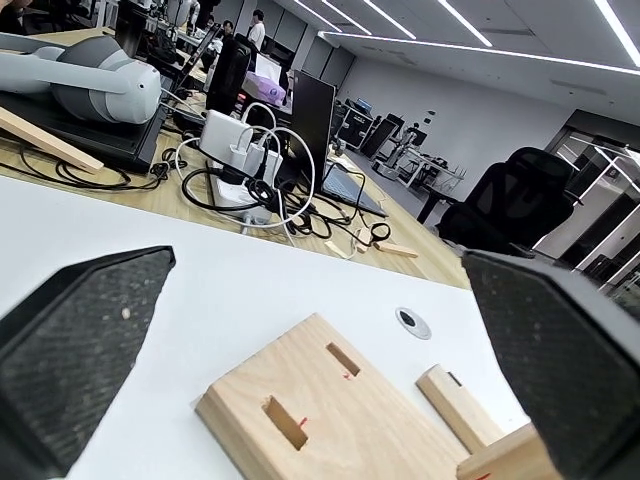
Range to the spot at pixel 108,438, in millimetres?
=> 178 millimetres
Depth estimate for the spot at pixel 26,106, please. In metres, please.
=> 0.402 metres
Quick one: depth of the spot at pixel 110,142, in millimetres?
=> 429 millimetres
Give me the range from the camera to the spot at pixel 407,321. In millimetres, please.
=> 451 millimetres
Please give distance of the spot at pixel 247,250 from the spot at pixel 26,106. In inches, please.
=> 14.0 inches
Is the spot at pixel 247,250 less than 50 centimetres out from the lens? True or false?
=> True
